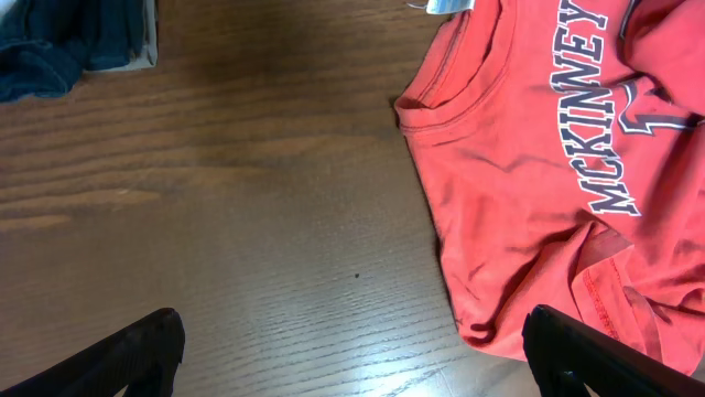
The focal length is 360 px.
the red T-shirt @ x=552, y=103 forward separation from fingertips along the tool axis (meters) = 0.218
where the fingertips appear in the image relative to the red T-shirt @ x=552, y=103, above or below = below
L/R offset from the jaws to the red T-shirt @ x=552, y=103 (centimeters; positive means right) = 15.8
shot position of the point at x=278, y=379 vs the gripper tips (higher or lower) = lower
